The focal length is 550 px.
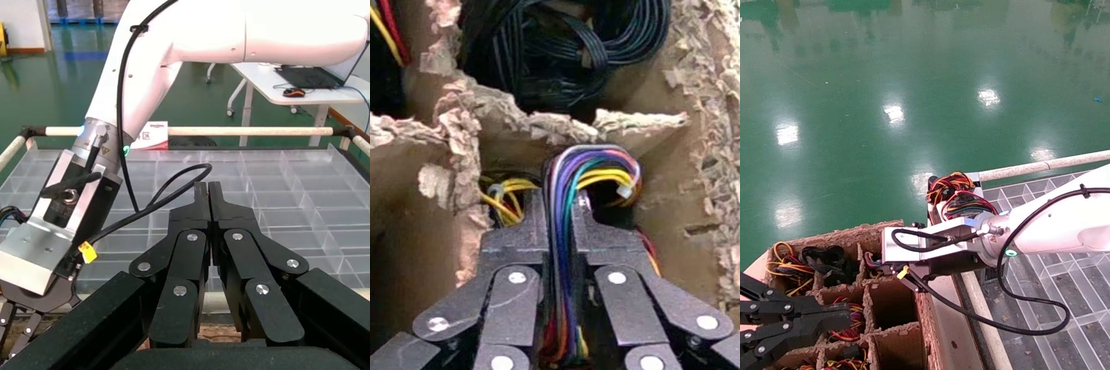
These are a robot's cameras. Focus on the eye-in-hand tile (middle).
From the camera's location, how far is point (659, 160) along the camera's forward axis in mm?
222

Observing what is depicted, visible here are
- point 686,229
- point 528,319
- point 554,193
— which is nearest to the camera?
point 528,319

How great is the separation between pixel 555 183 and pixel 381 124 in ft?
0.171

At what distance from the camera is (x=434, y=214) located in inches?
6.61

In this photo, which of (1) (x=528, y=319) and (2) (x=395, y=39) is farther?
(2) (x=395, y=39)

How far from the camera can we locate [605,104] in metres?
0.240

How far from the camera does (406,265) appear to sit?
205 millimetres

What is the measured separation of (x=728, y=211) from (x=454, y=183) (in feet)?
0.314

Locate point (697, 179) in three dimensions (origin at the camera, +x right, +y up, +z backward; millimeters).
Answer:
(52, 2, -203)

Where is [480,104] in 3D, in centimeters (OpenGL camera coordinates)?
(-2.4, 2.5, -17.2)

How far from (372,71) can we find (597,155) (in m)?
0.095

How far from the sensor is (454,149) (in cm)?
15.7

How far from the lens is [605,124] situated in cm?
19.8

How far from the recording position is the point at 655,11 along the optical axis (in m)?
0.213

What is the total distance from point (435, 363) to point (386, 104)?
0.139 m

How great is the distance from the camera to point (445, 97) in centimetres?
16.5

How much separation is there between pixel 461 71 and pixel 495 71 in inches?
0.52

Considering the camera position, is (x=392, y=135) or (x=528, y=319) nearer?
(x=528, y=319)

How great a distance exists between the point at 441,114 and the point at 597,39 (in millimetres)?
83

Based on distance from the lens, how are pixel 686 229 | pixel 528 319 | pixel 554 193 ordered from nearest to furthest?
pixel 528 319, pixel 554 193, pixel 686 229

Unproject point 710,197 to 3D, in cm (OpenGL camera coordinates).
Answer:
(5.5, -0.5, -19.8)

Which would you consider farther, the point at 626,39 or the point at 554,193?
the point at 626,39

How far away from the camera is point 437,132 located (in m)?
0.159
